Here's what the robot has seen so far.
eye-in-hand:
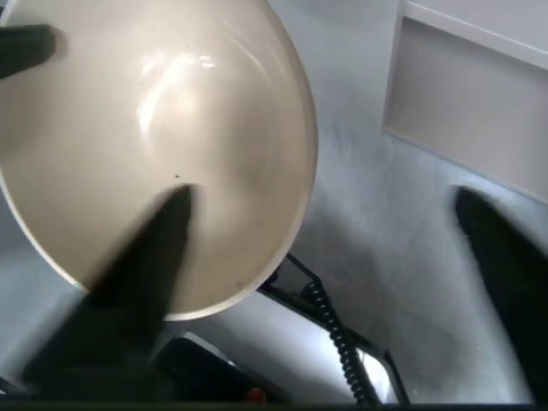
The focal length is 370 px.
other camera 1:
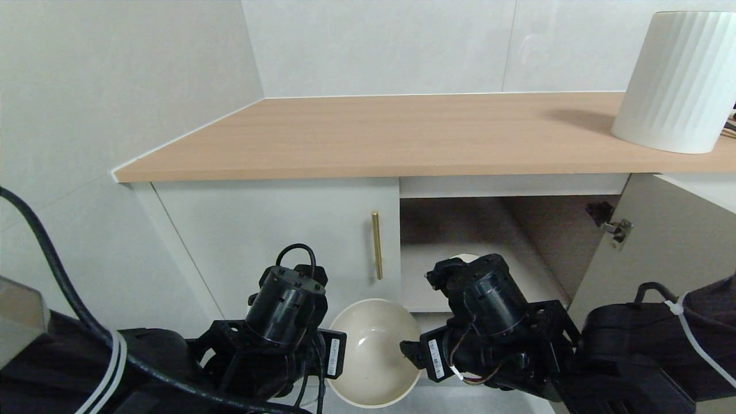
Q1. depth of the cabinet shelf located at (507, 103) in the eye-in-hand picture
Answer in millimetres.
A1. Around 535 mm

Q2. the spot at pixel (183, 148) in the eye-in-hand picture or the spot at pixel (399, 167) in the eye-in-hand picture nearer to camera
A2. The spot at pixel (183, 148) in the eye-in-hand picture

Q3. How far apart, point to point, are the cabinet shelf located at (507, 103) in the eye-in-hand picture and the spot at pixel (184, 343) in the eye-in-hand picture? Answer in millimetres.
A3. Around 582 mm

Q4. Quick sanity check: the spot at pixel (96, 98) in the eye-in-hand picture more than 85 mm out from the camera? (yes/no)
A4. Yes

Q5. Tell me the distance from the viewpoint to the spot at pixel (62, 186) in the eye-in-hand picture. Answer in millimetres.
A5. Around 196 mm

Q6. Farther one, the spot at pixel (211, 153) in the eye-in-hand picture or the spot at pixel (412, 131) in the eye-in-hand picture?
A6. The spot at pixel (412, 131) in the eye-in-hand picture

